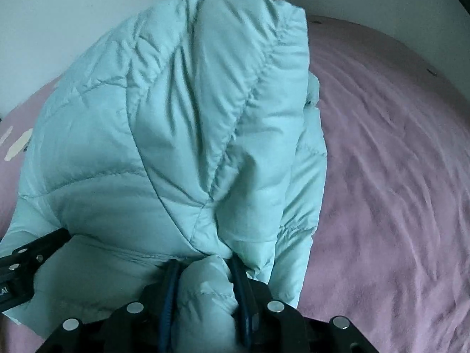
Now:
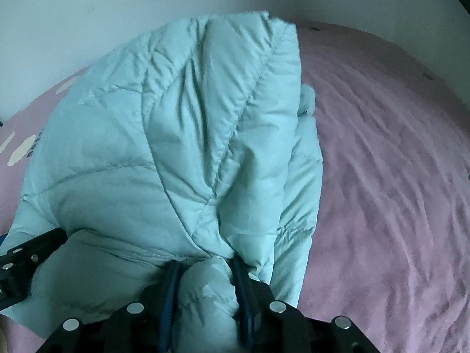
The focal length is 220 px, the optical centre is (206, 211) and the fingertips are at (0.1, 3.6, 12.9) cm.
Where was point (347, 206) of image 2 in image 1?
[351, 199]
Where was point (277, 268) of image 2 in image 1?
[277, 267]
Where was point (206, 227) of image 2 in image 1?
[203, 231]
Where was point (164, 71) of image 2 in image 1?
[150, 61]
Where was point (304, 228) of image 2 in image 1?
[305, 227]
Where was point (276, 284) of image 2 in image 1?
[275, 284]
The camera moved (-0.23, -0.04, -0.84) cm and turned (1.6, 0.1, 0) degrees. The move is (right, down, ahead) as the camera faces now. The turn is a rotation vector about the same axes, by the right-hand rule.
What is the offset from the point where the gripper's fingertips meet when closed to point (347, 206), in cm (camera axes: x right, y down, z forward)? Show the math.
In image 1: (351, 199)
Lens distortion: too large to triangulate
Estimated depth: about 14.8 cm
Right of the camera: about 11.2 cm
Down from the camera: about -0.4 cm
From the fingertips = (right, down, depth) - fingertips = (11.2, -0.4, 14.8) - (0.1, 3.6, 12.9) = (11.1, -4.0, 1.9) cm
Between the fingers? no
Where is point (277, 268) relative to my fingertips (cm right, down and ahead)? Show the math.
In image 1: (277, 267)
Lens distortion: small
Corrected for the turn = (277, 267) rotated by (-1.6, -0.1, 0) degrees = (277, 274)
Parallax in y = 274 - 268 = 6 px, too small to triangulate
Estimated depth: about 11.9 cm
Right of the camera: about 4.1 cm
Down from the camera: about 3.3 cm
From the fingertips = (right, down, depth) - fingertips = (4.1, 3.3, 11.9) - (0.1, 3.6, 12.9) = (4.0, -0.3, -1.0) cm
Between the fingers? maybe
